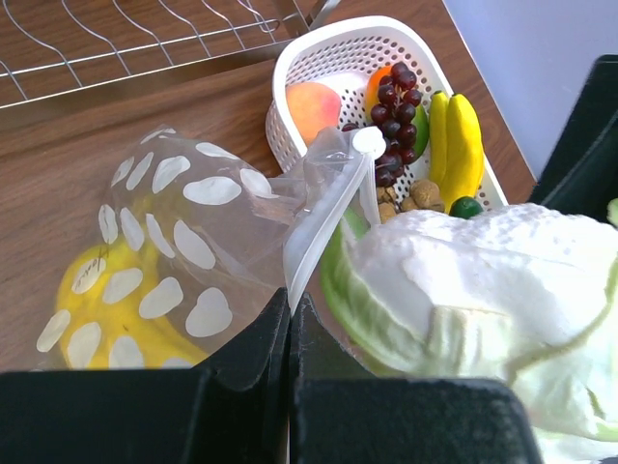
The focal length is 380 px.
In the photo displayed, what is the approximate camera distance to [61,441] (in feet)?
0.097

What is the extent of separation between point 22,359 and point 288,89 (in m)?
0.323

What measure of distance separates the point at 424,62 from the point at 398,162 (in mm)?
144

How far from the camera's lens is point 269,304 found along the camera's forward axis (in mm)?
122

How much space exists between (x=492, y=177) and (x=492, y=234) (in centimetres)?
40.7

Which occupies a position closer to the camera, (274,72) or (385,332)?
(385,332)

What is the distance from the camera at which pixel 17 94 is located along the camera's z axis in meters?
0.306

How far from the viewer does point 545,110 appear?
2.189 ft

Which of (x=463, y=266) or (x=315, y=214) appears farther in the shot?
(x=315, y=214)

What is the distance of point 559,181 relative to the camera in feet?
0.529

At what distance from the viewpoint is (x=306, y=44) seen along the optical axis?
0.358 meters

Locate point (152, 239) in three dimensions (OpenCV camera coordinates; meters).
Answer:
(-0.106, 0.003, 0.243)

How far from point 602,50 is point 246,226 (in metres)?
0.664

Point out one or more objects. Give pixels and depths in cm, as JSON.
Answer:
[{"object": "dotted bag", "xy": [193, 193], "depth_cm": 22.9}]

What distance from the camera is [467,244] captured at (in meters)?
0.111

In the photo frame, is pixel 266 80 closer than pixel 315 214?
No

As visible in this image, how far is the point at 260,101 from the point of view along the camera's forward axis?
42.2 cm

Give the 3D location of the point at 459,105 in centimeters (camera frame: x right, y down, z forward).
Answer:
(15.7, -14.1, 40.9)
